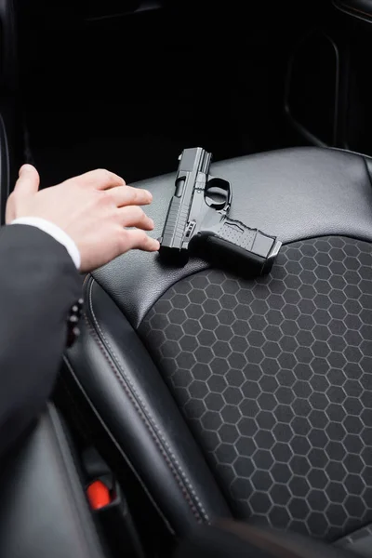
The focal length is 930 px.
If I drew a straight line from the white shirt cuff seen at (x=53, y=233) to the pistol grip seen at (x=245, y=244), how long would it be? Somewhere around 293 mm.
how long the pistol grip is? 98 mm, roughly.
